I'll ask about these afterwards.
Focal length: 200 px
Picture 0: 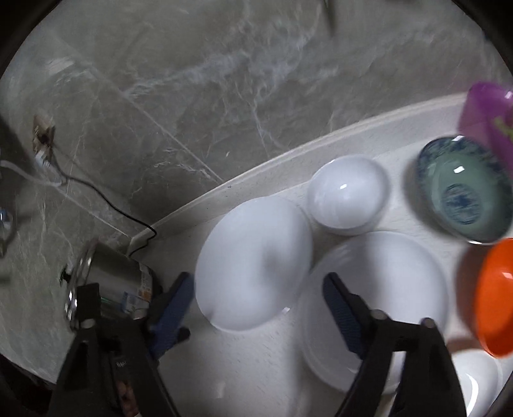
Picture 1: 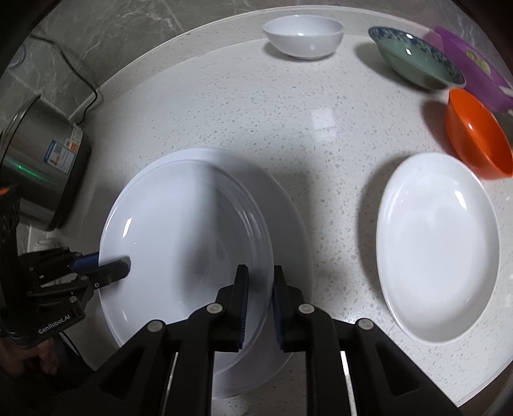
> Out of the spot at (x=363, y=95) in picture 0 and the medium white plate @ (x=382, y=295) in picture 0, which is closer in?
the medium white plate @ (x=382, y=295) in picture 0
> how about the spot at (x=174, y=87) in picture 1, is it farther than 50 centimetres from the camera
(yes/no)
no
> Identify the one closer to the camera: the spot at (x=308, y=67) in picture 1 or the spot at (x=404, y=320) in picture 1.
the spot at (x=404, y=320) in picture 1
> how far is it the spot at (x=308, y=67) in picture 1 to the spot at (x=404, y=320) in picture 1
28.9 centimetres
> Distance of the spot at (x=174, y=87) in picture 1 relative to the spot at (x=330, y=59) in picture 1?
24.2 centimetres
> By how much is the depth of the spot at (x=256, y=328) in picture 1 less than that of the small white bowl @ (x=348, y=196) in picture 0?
15.8 centimetres
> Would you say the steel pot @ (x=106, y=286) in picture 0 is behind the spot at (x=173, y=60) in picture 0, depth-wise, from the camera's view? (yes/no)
yes
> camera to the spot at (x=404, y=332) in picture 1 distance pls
8.9 centimetres
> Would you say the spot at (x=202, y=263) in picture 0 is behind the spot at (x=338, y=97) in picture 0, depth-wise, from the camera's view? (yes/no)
yes
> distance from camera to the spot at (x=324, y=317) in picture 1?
6.8 centimetres
